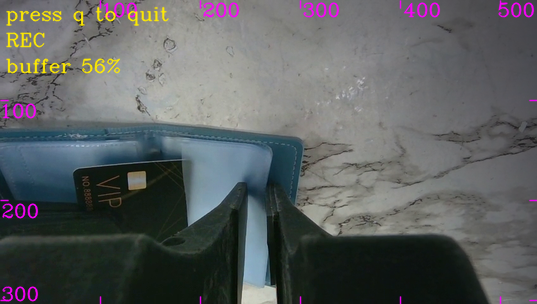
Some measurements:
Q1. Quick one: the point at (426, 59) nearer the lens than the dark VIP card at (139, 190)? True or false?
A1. True

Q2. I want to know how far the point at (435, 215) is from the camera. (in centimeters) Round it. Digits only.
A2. 16

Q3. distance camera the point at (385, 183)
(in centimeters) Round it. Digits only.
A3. 15

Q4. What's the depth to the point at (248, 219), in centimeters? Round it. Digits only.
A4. 16

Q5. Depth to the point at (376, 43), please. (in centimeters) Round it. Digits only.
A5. 12

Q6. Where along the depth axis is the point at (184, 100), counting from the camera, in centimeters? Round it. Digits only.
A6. 14

